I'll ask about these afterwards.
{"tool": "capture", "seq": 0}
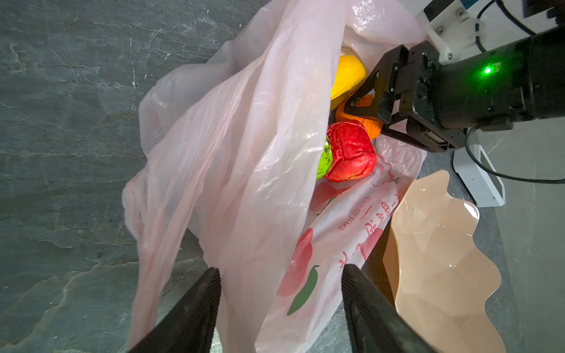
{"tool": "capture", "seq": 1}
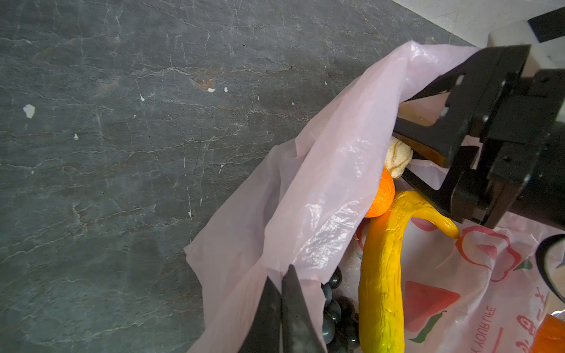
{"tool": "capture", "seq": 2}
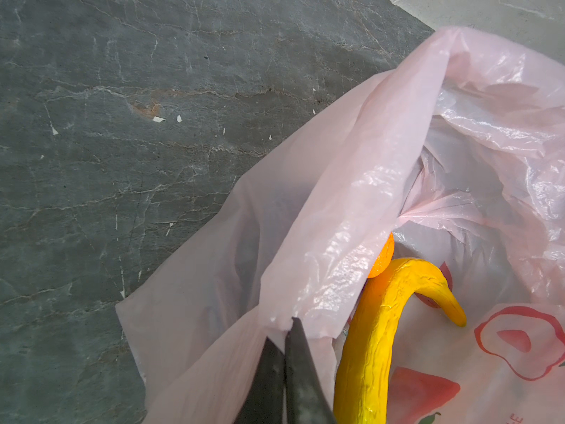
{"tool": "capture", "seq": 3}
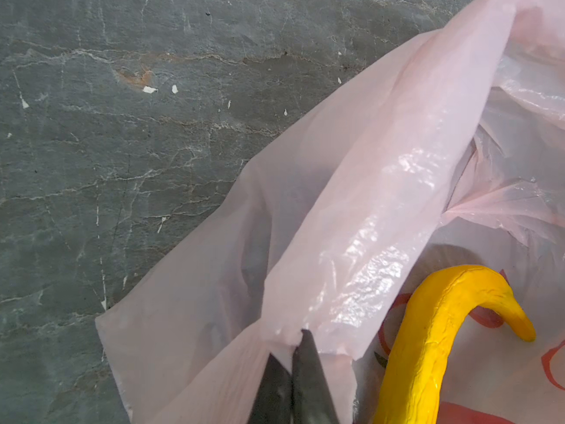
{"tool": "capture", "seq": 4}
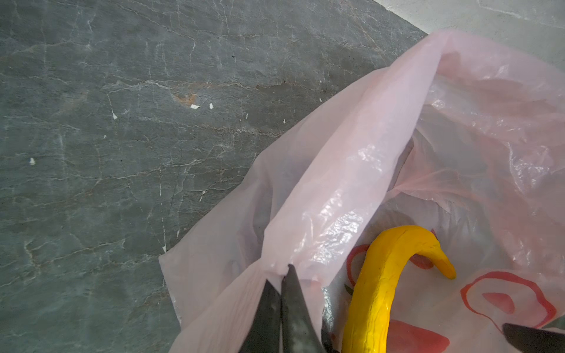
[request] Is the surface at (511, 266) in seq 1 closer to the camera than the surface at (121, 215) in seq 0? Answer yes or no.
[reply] no
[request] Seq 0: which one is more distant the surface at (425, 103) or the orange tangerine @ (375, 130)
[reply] the orange tangerine @ (375, 130)
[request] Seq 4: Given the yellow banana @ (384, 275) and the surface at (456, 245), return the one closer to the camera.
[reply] the yellow banana @ (384, 275)
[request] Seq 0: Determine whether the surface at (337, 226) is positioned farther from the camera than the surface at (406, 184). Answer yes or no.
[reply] no
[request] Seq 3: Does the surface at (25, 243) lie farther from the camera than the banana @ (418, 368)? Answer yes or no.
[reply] no
